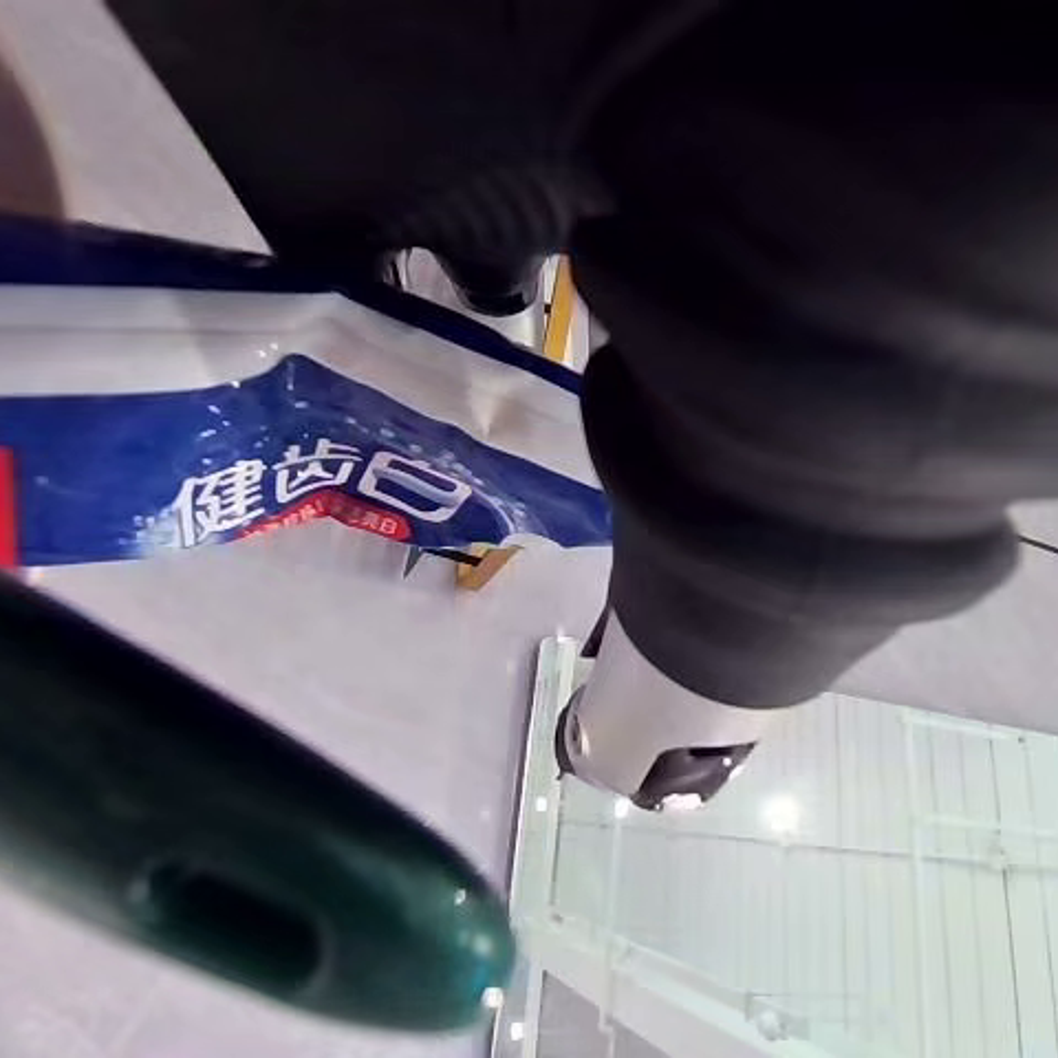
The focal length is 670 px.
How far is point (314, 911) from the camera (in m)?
0.071
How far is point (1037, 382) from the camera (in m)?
0.061
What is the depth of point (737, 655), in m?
0.102
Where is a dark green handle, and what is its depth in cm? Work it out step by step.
Position in the image: (137, 873)
Opposite edges: (87, 923), (219, 696)
Span in the image = √((219 − 87)² + (923 − 696)²) = 263 px
Real span ≈ 2.4 cm
Distance from the camera = focal length × real span / span in the image = 670 × 2.4 / 263 = 6.1 cm
